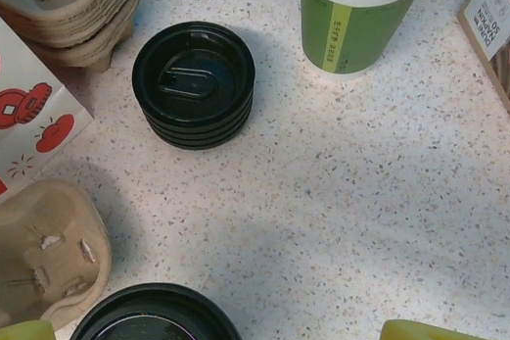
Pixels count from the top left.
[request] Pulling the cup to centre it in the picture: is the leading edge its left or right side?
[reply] Left.
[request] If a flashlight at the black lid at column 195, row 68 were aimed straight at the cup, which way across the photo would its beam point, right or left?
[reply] Right.
